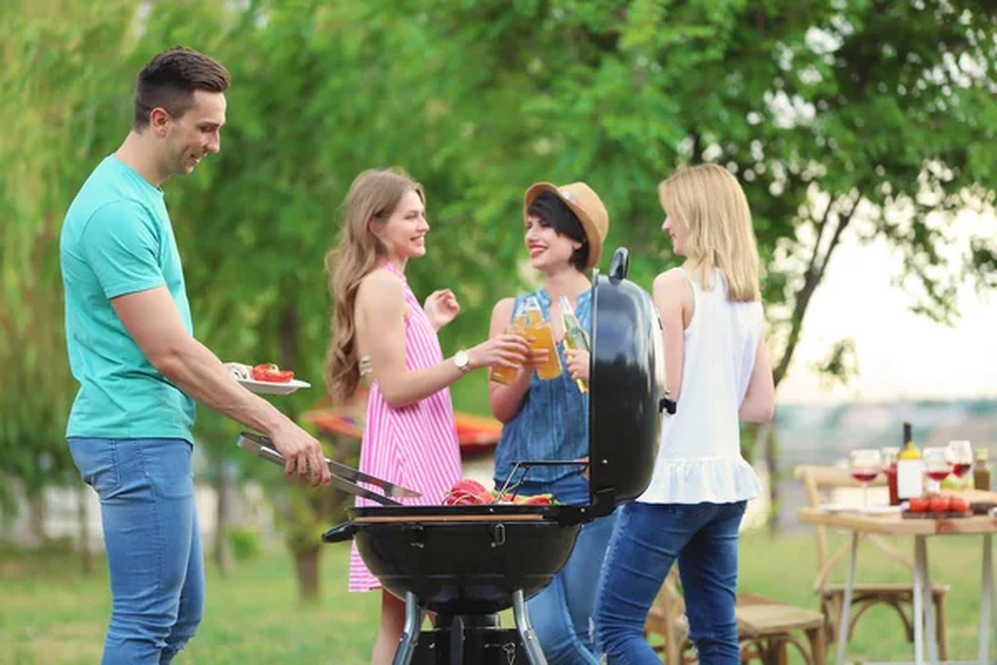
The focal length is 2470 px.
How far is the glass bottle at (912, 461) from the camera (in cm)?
977.4
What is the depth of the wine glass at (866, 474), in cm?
990.2
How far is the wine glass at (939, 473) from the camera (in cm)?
949.1
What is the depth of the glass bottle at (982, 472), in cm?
1072.1
